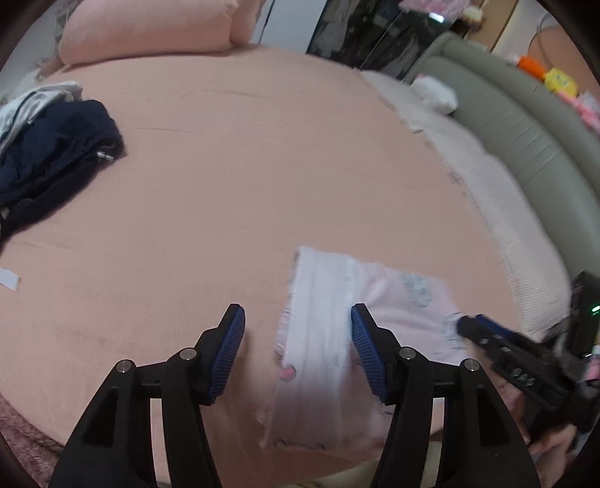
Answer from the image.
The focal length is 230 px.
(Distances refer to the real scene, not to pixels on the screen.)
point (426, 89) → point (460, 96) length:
20.2 centimeters.
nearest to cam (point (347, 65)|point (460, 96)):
Point (460, 96).
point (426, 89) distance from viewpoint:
79.1 centimeters.
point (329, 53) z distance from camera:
144.7 centimeters.
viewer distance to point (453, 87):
77.3 centimeters.
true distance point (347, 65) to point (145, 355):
229.1 centimeters.
